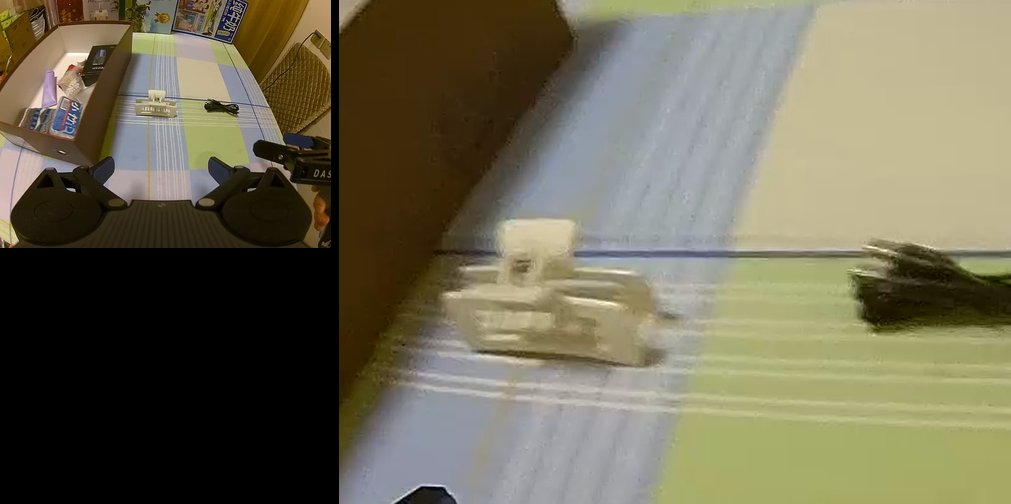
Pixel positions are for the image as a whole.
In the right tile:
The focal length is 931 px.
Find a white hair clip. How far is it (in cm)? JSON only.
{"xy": [556, 304], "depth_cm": 33.7}
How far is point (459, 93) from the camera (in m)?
0.429
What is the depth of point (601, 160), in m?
0.440
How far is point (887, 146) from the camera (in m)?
0.399
